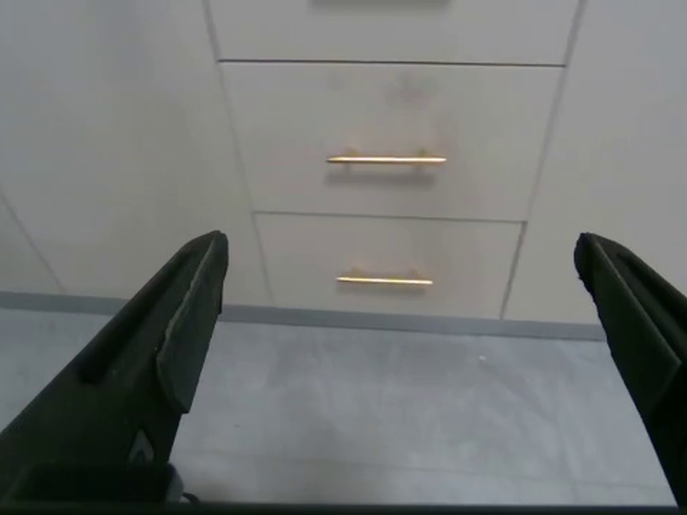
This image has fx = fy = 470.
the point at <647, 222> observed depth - 66.0cm
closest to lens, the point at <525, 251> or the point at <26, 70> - the point at <26, 70>
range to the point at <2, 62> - 61.3cm
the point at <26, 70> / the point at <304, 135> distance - 35.9cm
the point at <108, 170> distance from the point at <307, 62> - 36.1cm
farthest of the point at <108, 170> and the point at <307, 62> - the point at <108, 170>
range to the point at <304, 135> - 63.1cm
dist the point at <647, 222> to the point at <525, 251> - 17.6cm
